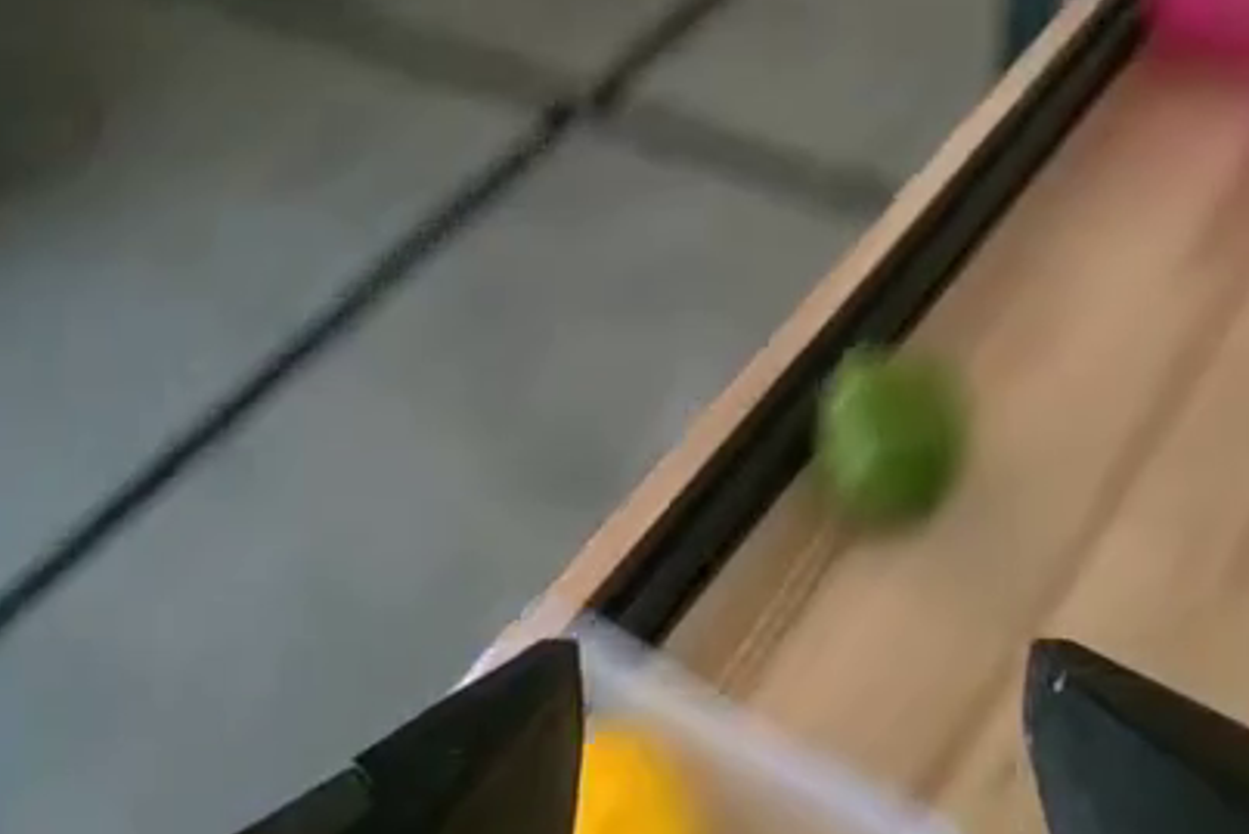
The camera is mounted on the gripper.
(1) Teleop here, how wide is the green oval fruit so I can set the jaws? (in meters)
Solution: about 0.043 metres
